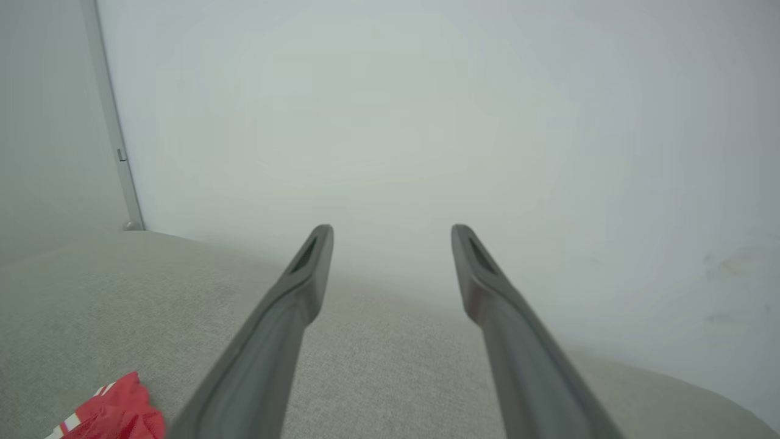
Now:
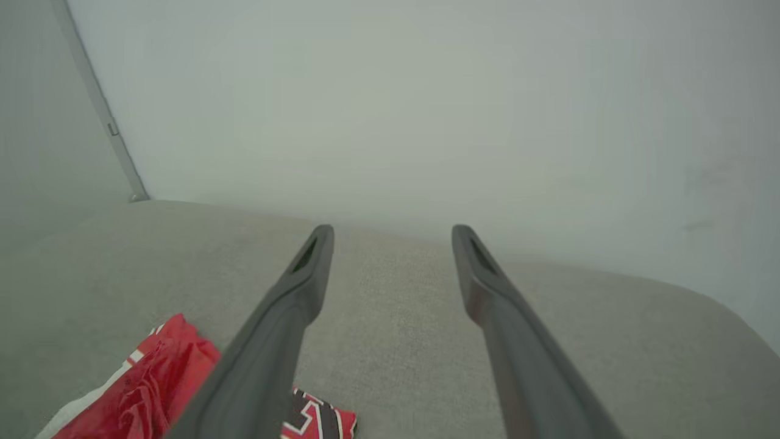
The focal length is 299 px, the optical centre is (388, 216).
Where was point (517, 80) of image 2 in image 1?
[529, 153]
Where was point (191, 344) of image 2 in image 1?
[137, 416]
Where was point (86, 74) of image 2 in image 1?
[107, 100]
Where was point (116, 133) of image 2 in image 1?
[124, 158]
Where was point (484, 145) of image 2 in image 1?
[492, 213]
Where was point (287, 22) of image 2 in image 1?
[308, 75]
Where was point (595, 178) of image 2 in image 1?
[607, 259]
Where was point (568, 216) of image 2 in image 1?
[577, 296]
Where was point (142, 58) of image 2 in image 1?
[163, 92]
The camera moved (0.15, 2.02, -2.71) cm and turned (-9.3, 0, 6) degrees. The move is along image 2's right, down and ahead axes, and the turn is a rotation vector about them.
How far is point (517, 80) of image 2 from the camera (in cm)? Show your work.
Same point in image 1: (529, 153)
Lens distortion: small
Without the rotation = (529, 153) rotated by (9.3, 0, -6) degrees = (526, 85)
Disparity in x = 526 - 517 = 9 px, too small to triangulate
Depth ≈ 48.0 cm
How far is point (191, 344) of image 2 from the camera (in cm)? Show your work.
Same point in image 1: (137, 416)
Lens distortion: too large to triangulate
Depth ≈ 27.9 cm
